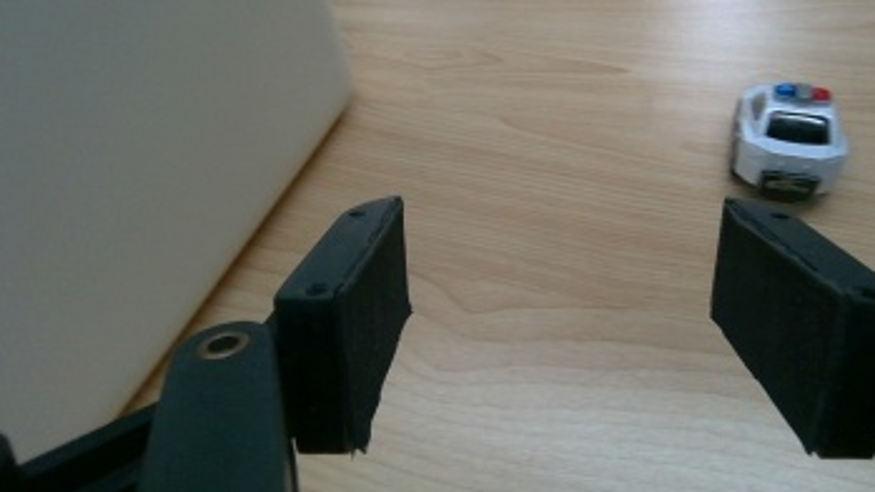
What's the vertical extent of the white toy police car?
About 3.8 cm

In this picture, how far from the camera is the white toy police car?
About 21.9 cm

